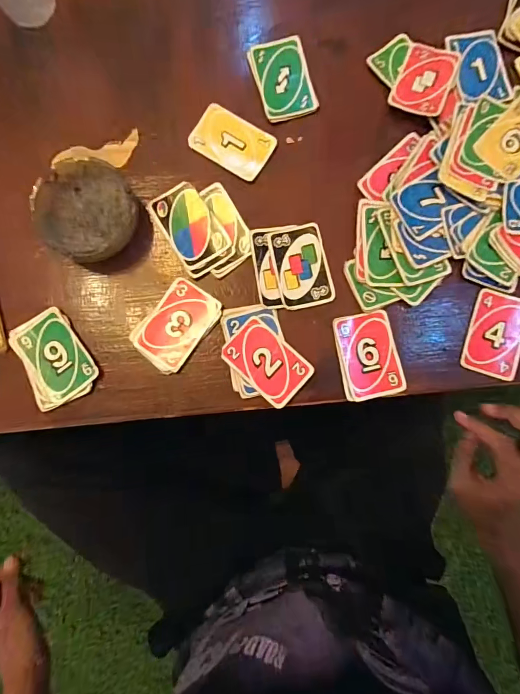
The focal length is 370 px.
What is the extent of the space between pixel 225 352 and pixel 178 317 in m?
0.060

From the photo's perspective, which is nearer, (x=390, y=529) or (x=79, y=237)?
(x=79, y=237)

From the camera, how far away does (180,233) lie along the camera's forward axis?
380 mm

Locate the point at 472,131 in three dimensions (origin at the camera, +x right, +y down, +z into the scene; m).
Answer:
(0.217, -0.221, 0.378)

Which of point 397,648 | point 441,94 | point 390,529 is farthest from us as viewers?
point 390,529

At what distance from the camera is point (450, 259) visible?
37.5 cm

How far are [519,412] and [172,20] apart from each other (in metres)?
0.544

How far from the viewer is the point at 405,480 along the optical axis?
0.799 m

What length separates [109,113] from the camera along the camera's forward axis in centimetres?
40.2

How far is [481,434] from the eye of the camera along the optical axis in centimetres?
35.5

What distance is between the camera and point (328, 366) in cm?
37.4

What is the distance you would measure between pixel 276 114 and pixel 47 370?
1.165 feet

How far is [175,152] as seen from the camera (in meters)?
0.391

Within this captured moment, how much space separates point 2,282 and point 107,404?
0.168m

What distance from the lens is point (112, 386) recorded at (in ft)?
1.212

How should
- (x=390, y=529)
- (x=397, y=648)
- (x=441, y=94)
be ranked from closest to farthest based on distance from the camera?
1. (x=397, y=648)
2. (x=441, y=94)
3. (x=390, y=529)

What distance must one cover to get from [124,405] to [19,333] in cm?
12.9

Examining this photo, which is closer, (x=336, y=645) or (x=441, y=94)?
(x=336, y=645)

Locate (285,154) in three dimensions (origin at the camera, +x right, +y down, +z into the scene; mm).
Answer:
(27, -206, 392)

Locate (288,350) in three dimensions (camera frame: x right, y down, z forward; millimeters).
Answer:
(29, 3, 372)

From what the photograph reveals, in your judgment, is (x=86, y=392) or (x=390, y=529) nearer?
(x=86, y=392)

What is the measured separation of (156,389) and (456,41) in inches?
19.04

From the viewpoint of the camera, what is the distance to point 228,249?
0.381 metres
